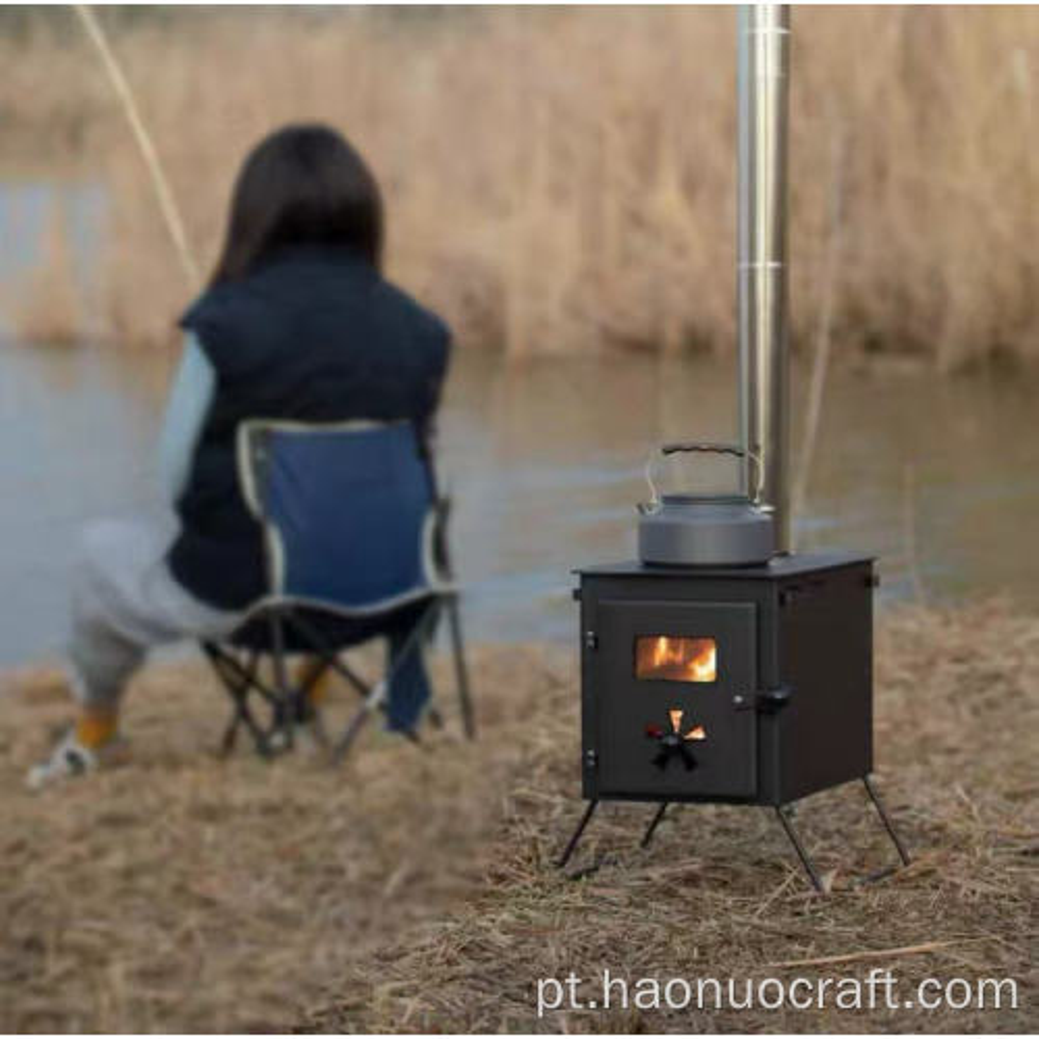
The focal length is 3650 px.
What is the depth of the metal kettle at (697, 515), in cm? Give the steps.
Edge pixels: (637, 509), (772, 509)
Physical size ~ 14.9 cm
Size in the image = 772 - 637 = 135 px
Distance = focal length * physical size / size in the image = 3650 * 14.9 / 135 = 402.9 cm
